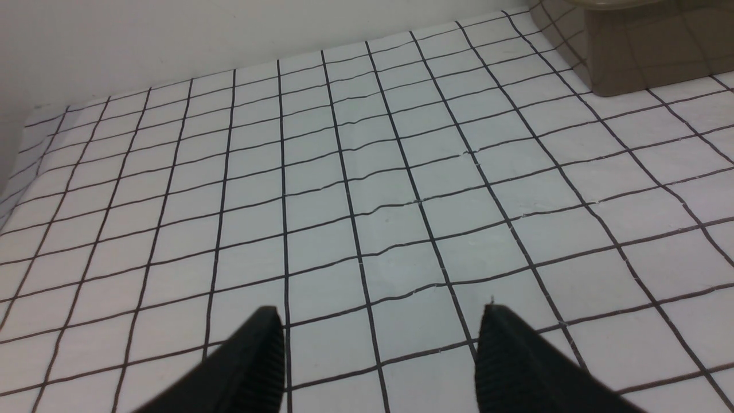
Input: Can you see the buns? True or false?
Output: False.
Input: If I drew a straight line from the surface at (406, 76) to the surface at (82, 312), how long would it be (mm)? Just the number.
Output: 325
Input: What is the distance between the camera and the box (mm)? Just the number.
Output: 366
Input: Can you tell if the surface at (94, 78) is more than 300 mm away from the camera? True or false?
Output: True.
